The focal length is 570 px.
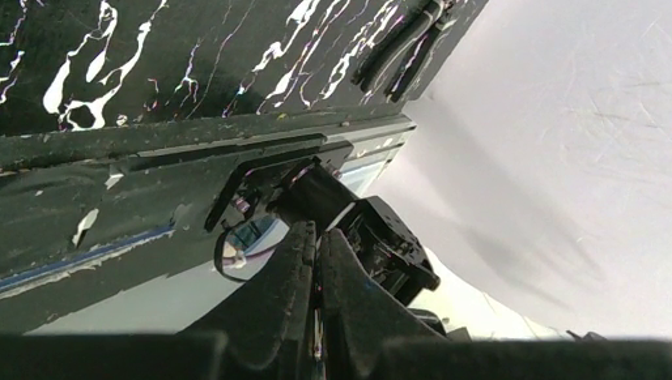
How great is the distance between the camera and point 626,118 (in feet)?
2.061

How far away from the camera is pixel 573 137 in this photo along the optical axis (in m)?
0.657

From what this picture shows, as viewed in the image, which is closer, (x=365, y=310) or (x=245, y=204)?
(x=365, y=310)

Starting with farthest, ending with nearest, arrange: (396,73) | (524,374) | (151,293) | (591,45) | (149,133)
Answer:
1. (591,45)
2. (396,73)
3. (151,293)
4. (149,133)
5. (524,374)

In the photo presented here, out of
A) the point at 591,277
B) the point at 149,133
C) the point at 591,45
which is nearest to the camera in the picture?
the point at 149,133

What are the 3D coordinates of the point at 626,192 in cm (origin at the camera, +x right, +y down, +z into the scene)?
(32.8, 0.3, 64.2)

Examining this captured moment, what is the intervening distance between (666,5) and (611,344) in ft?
2.237

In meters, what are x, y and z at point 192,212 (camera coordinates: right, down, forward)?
(-0.105, 0.016, 0.414)

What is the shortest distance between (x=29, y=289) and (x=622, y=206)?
601mm

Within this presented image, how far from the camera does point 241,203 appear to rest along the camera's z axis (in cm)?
44.6

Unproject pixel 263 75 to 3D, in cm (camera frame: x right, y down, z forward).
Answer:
(-4.6, -7.2, 35.3)

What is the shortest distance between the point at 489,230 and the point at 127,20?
581 millimetres

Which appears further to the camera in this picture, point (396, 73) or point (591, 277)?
point (591, 277)

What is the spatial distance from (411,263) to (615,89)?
352mm

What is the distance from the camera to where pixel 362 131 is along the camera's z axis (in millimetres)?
603

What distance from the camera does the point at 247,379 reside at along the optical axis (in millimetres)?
42

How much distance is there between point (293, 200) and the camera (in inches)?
19.34

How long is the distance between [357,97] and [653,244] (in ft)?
1.263

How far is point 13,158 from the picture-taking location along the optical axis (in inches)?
9.62

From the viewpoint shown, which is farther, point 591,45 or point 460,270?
point 460,270

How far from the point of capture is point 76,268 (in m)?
0.330

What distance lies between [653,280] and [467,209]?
22.2 centimetres

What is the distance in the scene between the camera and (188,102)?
307 millimetres
